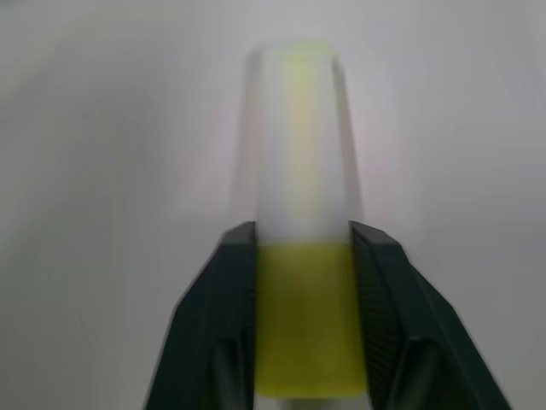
[INFO] the spot at pixel x=368, y=236 camera depth: 3.1 inches
[INFO] depth order the spot at pixel x=251, y=60 vs the spot at pixel x=379, y=256 - farther: the spot at pixel x=251, y=60
[INFO] depth of the spot at pixel x=398, y=388: 2.5 inches
[INFO] point-to-point distance the spot at pixel x=379, y=256–the spot at pixel x=436, y=295: 0.5 inches
[INFO] the spot at pixel x=368, y=236 to the spot at pixel x=390, y=298 straight line: 0.8 inches
